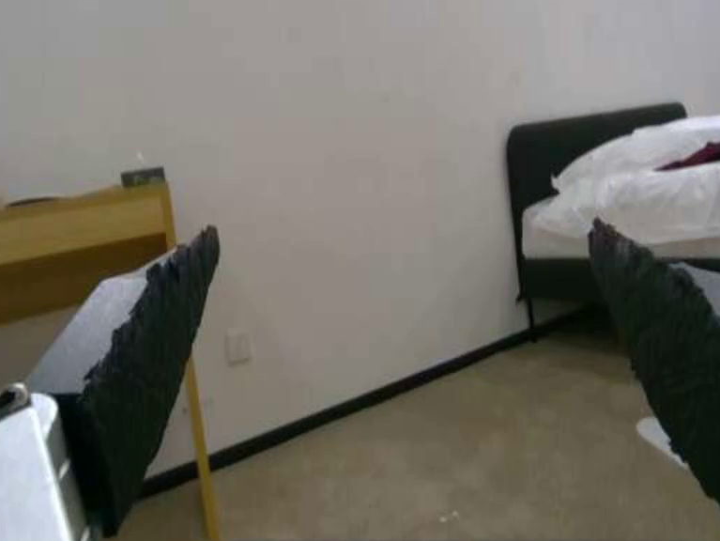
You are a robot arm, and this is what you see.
### Is a bed in the frame?
yes

### I want to know how far the tabletop is from the camera. It may not be in the frame, in which case answer not visible.
around 3.8 ft

